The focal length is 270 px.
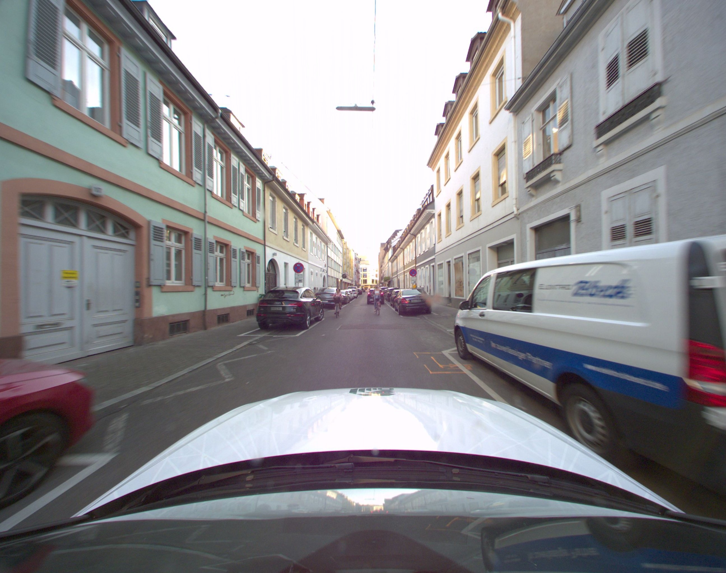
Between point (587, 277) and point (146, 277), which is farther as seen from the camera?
point (146, 277)

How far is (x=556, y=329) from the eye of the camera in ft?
8.85

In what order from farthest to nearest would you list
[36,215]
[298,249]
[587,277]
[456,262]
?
[298,249], [456,262], [36,215], [587,277]

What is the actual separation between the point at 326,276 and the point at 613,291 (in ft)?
119

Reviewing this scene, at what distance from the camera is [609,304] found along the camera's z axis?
2.18m

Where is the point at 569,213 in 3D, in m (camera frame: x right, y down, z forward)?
(5.59, -1.97, 7.55)

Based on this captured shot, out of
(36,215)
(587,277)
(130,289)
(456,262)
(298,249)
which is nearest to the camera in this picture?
(587,277)

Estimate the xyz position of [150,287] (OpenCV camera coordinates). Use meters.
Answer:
(-6.02, 0.07, 7.50)

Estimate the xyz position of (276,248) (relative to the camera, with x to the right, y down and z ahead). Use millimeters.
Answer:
(-5873, -2346, 17452)

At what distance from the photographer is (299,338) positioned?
8.42 m

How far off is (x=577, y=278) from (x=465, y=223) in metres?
14.0

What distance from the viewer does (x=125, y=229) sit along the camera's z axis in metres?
7.30

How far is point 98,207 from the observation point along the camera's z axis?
20.4ft

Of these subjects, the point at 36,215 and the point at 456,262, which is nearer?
the point at 36,215

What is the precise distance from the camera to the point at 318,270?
31.5m

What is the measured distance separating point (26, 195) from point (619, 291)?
8.54 meters

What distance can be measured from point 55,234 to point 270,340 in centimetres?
516

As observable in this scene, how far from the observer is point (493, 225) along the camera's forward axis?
12.0 m

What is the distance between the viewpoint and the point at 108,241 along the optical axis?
6549 mm

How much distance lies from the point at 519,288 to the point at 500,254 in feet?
32.7

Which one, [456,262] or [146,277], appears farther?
[456,262]

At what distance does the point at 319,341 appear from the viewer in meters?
7.87

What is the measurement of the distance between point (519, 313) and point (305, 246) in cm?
2384
